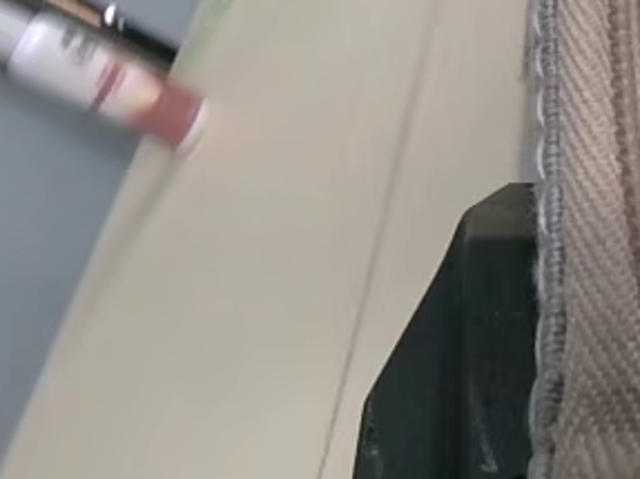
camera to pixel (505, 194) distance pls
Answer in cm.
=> 8.1 centimetres
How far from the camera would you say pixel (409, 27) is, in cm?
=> 36.1 centimetres
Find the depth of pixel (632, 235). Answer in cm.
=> 6.0 centimetres
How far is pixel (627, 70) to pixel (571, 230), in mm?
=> 14 millimetres
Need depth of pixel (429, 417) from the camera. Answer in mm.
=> 65 millimetres
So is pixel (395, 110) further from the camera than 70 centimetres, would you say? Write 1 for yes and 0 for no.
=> 0
